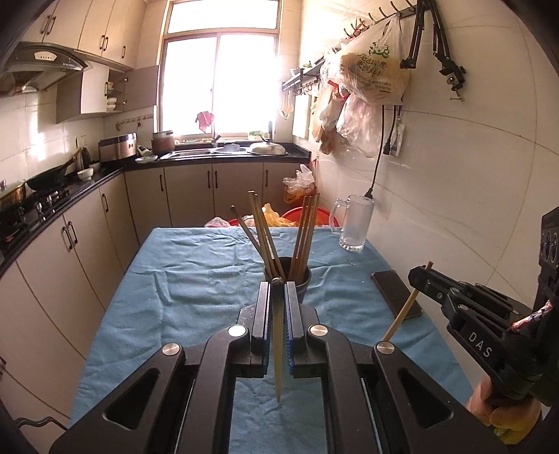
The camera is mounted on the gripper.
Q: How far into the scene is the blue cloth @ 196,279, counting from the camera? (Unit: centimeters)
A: 46.1 centimetres
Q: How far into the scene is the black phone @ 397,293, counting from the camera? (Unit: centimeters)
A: 44.9 centimetres
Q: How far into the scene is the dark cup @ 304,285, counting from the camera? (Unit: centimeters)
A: 34.5 centimetres
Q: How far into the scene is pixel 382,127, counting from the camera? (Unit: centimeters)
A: 66.7 centimetres
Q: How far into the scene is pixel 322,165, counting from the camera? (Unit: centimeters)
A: 132.0 centimetres
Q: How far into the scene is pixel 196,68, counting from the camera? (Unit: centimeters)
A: 153.1 centimetres
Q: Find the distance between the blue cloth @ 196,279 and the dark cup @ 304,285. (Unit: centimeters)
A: 25.9 centimetres
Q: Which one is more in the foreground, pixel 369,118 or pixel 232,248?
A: pixel 232,248
